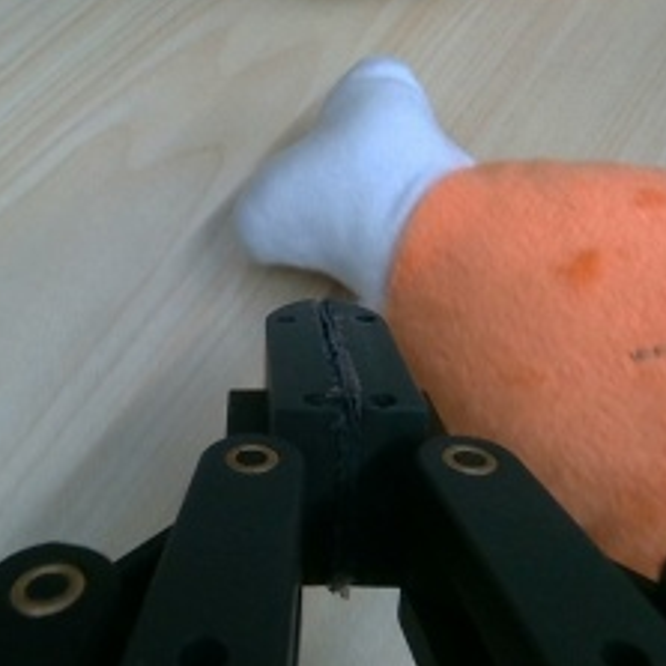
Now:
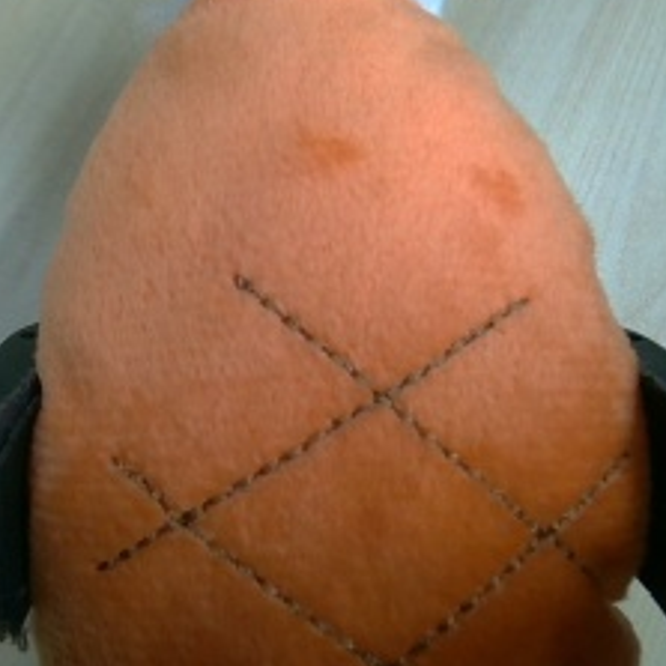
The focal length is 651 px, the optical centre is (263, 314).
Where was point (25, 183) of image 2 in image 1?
hidden
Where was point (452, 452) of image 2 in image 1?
out of view
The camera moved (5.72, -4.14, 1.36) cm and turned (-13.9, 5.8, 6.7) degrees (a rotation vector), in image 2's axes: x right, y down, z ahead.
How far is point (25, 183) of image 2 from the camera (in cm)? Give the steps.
Same point in image 1: hidden, so can't triangulate
Depth ≈ 13.5 cm
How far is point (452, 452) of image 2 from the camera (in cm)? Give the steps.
Same point in image 1: out of view, so can't triangulate
Depth ≈ 6.5 cm
